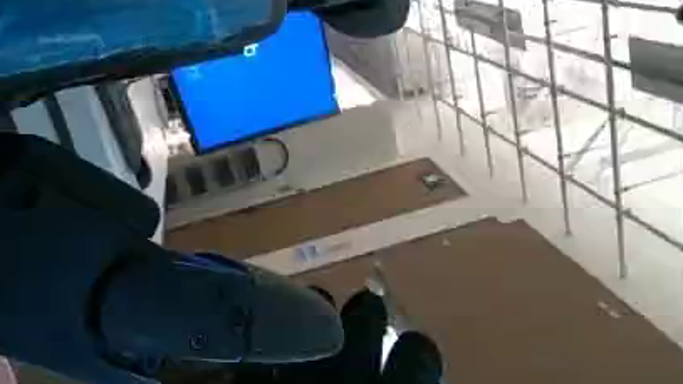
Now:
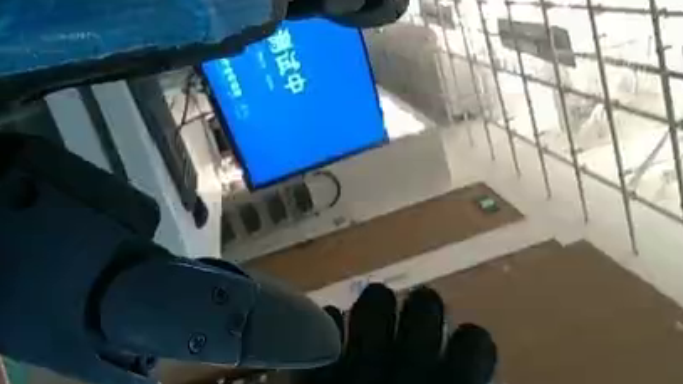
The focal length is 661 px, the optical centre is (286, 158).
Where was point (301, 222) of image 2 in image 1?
[247, 187]
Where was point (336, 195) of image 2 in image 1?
[284, 162]
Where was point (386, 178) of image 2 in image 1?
[334, 149]
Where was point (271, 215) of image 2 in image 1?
[217, 179]
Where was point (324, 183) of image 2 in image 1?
[272, 150]
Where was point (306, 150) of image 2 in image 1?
[256, 117]
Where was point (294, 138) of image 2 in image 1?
[245, 104]
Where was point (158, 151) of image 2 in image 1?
[104, 110]
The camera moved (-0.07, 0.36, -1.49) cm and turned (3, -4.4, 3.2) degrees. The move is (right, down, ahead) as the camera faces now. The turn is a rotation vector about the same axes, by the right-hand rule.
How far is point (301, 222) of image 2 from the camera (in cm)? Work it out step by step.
Match in image 1: (247, 187)
Lens distortion: small
With the camera's turn undone = (247, 187) rotated by (-3, 4.4, -3.2) degrees = (300, 222)
Disparity in x = 300 - 301 = -1 px, too small to triangulate
Estimated depth ≈ 471.9 cm
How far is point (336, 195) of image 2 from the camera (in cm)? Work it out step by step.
Match in image 1: (284, 162)
Lens distortion: small
With the camera's turn undone = (284, 162) rotated by (-3, 4.4, -3.2) degrees = (336, 195)
Disparity in x = 336 - 336 = 0 px, too small to triangulate
Estimated depth ≈ 477.0 cm
